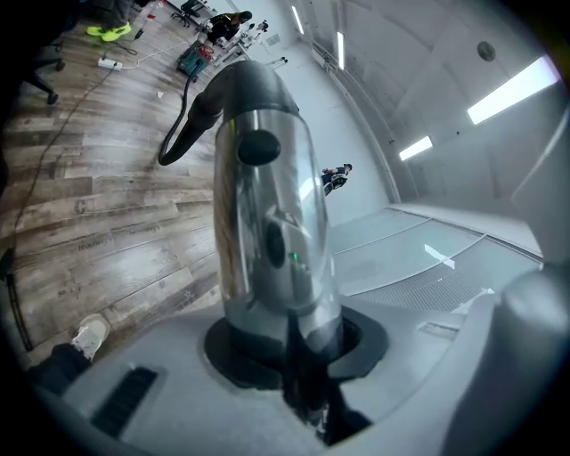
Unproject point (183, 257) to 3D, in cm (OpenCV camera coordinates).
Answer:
(-61.6, 18.2, 66.2)

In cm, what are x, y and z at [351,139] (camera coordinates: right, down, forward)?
(197.5, -279.9, 366.5)

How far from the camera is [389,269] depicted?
1.201 metres

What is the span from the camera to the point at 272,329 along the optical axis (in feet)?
0.211

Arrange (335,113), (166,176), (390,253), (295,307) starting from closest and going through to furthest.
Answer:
1. (295,307)
2. (166,176)
3. (390,253)
4. (335,113)

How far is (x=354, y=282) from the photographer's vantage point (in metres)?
1.299

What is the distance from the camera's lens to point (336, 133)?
147.51 inches

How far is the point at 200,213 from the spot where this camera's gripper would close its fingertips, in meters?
1.010

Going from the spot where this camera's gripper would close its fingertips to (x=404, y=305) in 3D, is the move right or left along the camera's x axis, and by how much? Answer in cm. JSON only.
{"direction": "right", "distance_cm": 84.9}

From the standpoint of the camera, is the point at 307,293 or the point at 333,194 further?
the point at 333,194

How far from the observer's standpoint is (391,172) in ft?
10.318

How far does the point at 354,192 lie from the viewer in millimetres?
3987

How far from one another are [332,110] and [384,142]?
1.998m

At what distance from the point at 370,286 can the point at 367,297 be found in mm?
145

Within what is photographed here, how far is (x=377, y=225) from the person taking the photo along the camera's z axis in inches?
101.21

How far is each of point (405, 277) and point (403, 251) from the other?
513mm

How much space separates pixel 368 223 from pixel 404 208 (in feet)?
3.281

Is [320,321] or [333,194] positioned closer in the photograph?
[320,321]

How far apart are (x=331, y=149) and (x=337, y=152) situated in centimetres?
23.2

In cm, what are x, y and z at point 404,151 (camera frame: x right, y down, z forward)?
(254.2, -165.6, 221.3)

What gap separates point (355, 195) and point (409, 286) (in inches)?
142.99

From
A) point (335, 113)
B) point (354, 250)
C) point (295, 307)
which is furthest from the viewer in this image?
point (335, 113)

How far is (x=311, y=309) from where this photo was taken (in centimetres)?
6.5

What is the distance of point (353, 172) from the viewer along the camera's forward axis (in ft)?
12.723

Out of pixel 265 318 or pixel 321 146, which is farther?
pixel 321 146

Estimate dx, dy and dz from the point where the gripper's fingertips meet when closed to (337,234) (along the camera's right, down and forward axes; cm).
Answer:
(118.6, 14.4, 310.9)

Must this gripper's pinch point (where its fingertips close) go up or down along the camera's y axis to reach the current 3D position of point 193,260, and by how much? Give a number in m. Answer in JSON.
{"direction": "down", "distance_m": 0.154}
